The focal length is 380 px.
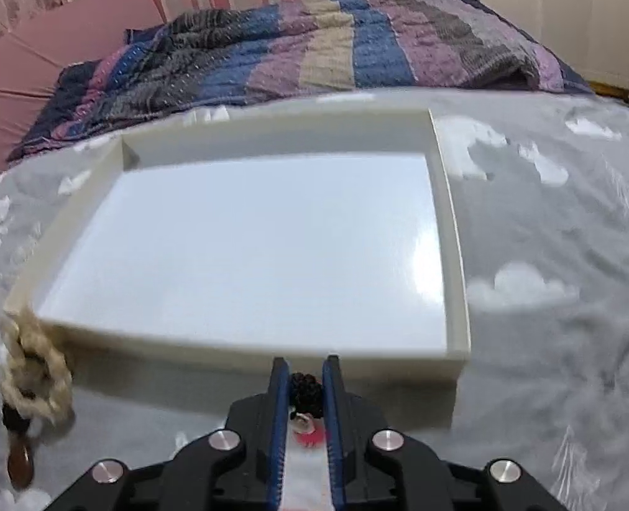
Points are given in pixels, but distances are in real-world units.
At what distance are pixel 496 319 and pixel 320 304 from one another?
11.1 cm

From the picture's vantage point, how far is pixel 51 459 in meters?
0.18

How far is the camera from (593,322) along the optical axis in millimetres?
195

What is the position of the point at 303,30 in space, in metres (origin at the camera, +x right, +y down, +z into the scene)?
(-0.038, -0.935, 1.391)

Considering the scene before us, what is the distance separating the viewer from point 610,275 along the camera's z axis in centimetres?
21.4

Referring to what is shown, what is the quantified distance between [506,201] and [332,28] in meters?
1.42

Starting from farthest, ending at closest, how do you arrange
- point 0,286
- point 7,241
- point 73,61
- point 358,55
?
point 73,61
point 358,55
point 7,241
point 0,286

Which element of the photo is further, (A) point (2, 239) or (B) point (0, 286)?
(A) point (2, 239)

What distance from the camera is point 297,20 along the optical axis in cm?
142.4

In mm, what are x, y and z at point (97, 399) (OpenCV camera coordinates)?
(-140, 93, 207)

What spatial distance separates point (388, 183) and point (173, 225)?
183 mm

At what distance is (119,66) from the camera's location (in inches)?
53.83

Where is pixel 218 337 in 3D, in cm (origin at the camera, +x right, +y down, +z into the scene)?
(-6.0, 5.1, 23.0)

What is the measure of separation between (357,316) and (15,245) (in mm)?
385

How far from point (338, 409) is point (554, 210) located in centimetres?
26.6

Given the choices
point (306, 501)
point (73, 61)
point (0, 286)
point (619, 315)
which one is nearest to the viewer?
point (306, 501)

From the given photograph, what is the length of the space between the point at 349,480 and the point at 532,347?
0.584ft

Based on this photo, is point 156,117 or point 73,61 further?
point 73,61

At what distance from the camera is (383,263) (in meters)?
0.25

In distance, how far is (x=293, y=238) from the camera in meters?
0.28

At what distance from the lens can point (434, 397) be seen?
0.19m

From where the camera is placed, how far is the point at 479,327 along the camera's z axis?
0.21m
